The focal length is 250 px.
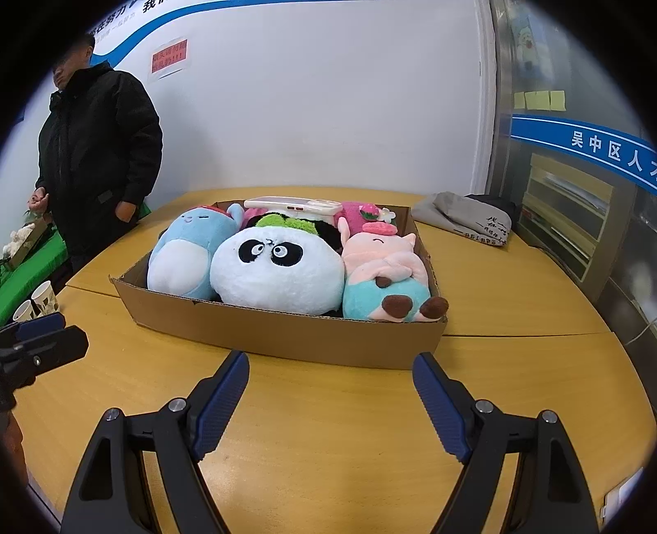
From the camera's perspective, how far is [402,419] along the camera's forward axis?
0.761 ft

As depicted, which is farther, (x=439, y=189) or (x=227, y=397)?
(x=439, y=189)

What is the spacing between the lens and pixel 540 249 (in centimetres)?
62.6

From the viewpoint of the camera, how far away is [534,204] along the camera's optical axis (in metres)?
0.675

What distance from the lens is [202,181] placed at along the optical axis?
1.068 metres

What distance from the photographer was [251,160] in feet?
3.277

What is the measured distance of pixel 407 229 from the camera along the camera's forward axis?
523 millimetres

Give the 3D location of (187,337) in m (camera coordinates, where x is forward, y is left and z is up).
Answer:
(0.304, 0.194, -0.073)

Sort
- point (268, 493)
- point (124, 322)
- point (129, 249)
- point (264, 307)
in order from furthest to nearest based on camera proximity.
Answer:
point (129, 249), point (124, 322), point (264, 307), point (268, 493)

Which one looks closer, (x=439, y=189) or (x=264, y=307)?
(x=264, y=307)

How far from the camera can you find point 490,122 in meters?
0.758

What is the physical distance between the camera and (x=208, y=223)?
32.9 cm

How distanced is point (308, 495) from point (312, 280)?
21.7 centimetres

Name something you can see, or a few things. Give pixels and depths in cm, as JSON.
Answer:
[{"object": "pink pig plush", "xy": [382, 271], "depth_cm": 26.7}, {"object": "blue plush", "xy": [189, 251], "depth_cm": 30.6}, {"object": "round panda plush", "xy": [279, 271], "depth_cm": 26.4}, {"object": "shallow cardboard box", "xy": [288, 333], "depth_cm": 26.3}, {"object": "yellow wooden bench", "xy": [329, 431], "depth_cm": 22.3}, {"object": "strawberry", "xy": [365, 211], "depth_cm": 36.4}]

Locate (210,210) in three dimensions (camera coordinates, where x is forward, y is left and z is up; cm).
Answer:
(34.8, 18.1, 11.2)

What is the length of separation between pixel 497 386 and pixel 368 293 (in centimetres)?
21.3

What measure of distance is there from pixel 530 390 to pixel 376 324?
24.8 centimetres

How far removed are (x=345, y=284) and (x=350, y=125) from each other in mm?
870
